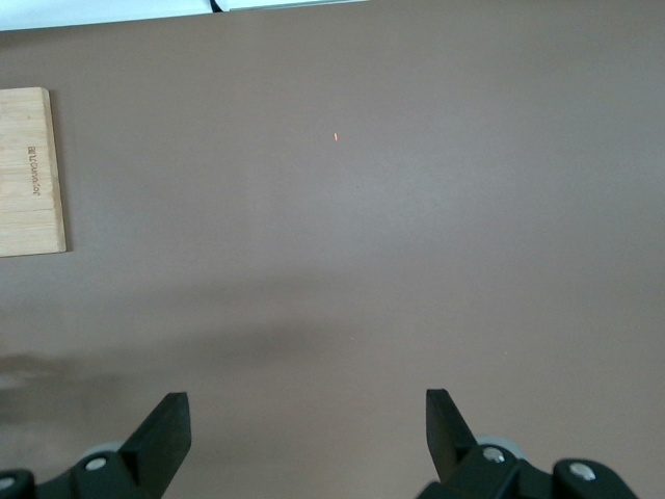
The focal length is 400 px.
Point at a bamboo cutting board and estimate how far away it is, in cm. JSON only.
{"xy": [31, 210], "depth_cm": 57.7}
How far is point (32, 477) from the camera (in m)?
0.103
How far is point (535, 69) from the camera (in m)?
0.583
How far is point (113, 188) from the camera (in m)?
0.590
